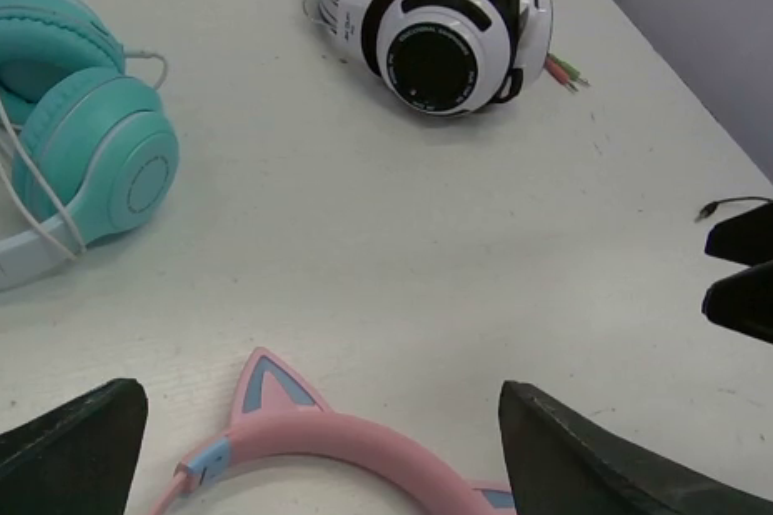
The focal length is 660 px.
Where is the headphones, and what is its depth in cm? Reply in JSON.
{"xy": [445, 24], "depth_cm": 43.3}
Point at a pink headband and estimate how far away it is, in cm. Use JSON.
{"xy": [282, 417], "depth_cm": 31.2}
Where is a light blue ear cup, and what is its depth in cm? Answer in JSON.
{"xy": [39, 34], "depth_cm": 33.1}
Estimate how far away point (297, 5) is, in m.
0.537
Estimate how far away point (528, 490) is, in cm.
12.7
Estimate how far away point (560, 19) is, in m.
0.666
